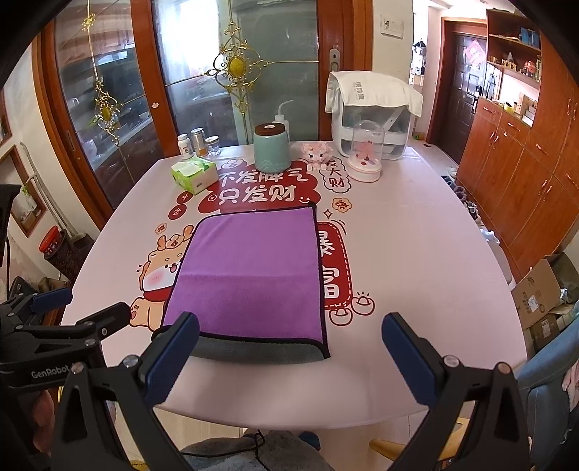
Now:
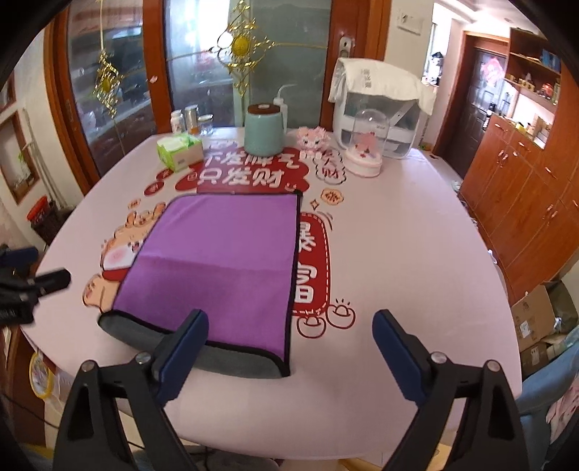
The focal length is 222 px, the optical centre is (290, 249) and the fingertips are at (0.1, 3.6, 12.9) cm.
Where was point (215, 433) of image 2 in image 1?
[270, 414]
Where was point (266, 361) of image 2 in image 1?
[309, 348]
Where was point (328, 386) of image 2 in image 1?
[360, 362]
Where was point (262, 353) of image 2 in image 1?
[304, 341]
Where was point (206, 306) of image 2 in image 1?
[248, 310]
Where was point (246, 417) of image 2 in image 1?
[295, 397]
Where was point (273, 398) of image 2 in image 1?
[316, 378]
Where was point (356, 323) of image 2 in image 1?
[376, 309]
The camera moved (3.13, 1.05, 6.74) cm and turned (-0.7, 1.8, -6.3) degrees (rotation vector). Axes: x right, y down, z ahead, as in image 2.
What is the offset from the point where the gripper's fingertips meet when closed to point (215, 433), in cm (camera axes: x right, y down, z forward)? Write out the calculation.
Same point in image 1: (270, 414)
Lens distortion: too large to triangulate
Estimated depth ≈ 18.6 cm
Right of the camera ≈ -9.1 cm
Down from the camera ≈ 22.1 cm
Offset = (right, down, depth) - fingertips = (-9.1, 22.1, 18.6) - (0.1, 3.6, 12.9) = (-9.2, 18.5, 5.7) cm
If I closed now, would that point be between the fingertips? no
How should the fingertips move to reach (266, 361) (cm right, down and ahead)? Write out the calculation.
Same point in image 1: (309, 348)
Lens distortion: too large to triangulate
Estimated depth ≈ 23.2 cm
Right of the camera ≈ -2.8 cm
Down from the camera ≈ 13.0 cm
Offset = (right, down, depth) - fingertips = (-2.8, 13.0, 23.2) - (0.1, 3.6, 12.9) = (-2.9, 9.4, 10.3) cm
If I closed now, would that point be between the fingertips? no
